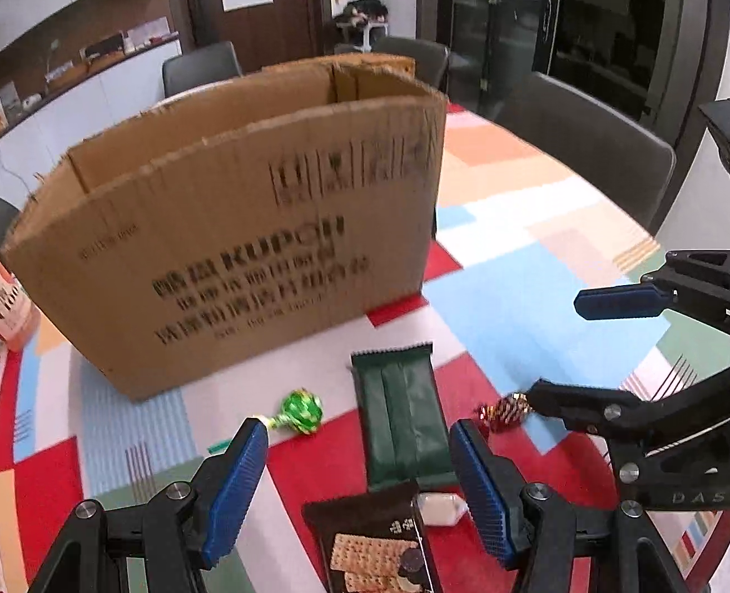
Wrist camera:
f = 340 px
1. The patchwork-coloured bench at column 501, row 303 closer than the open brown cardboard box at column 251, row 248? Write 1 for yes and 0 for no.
0
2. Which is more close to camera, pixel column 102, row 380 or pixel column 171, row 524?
pixel column 171, row 524
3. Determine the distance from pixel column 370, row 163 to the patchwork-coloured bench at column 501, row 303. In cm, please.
about 16.1cm
